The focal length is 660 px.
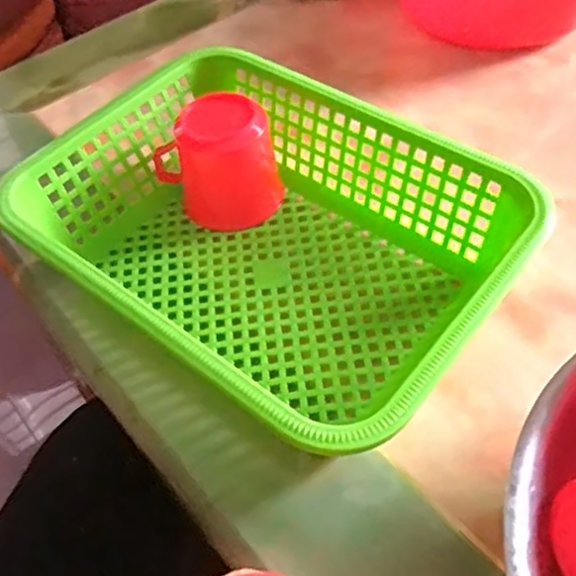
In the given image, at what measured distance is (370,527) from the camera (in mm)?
357

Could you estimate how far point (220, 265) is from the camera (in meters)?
0.471

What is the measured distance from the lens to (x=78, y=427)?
49.2cm

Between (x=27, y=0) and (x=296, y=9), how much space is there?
0.525 meters

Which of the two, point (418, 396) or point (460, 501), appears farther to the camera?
point (460, 501)

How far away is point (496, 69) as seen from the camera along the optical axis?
0.601 meters

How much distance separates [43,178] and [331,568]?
0.301 metres

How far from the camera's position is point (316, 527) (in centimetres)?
36.0

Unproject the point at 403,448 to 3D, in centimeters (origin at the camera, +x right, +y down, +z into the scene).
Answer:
(6.7, 9.3, 38.7)

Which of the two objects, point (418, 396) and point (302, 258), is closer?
point (418, 396)

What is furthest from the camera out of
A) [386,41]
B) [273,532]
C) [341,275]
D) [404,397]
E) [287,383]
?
[386,41]

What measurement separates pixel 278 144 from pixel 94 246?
159mm

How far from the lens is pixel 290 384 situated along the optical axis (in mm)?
409

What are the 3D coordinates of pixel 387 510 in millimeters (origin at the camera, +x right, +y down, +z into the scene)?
(54, 120, 361)

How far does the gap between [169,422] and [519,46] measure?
0.466m

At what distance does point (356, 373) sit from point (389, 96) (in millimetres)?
293

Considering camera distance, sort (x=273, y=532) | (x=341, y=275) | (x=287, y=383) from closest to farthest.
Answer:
1. (x=273, y=532)
2. (x=287, y=383)
3. (x=341, y=275)

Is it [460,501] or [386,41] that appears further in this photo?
[386,41]

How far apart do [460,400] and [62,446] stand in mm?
287

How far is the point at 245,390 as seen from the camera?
322mm

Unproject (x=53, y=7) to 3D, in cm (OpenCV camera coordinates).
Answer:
(-36.1, -43.3, 101.4)

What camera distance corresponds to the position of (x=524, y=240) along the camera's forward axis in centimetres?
36.8

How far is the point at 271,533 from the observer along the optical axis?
0.360 metres
